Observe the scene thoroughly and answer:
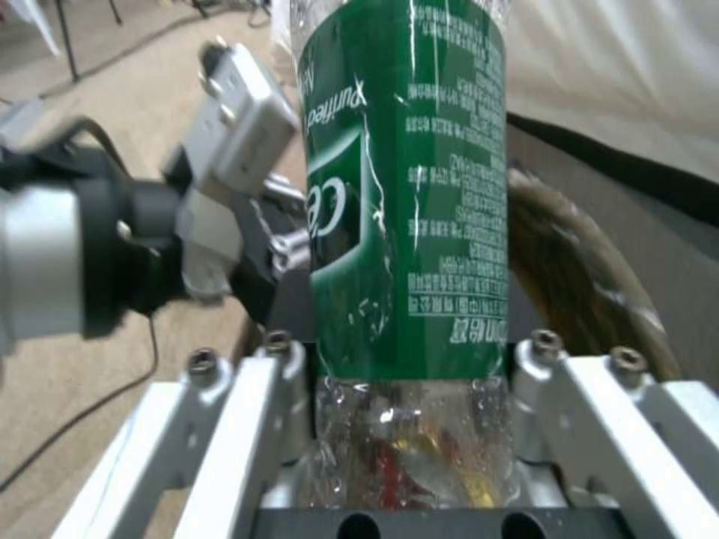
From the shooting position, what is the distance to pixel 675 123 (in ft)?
1.402

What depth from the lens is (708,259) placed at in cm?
48.5

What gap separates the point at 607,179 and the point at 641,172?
0.193 feet

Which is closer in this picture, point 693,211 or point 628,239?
point 693,211

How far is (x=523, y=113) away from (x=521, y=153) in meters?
0.164

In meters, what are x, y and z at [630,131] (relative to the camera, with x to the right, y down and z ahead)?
(0.357, -0.134, 0.473)

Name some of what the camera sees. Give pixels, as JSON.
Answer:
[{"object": "bottle", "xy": [404, 187]}]

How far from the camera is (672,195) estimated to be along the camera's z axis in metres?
0.497

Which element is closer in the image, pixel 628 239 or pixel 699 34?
pixel 699 34

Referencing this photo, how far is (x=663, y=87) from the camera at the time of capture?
0.417 meters

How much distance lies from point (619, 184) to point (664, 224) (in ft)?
0.239

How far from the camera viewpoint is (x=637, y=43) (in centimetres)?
41.7

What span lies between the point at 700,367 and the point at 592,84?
36.7 cm

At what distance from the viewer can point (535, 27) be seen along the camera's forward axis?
0.499 meters

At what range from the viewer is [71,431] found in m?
0.595

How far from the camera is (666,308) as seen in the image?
56.3 cm

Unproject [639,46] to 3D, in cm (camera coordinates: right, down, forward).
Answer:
(32.6, -19.2, 41.8)
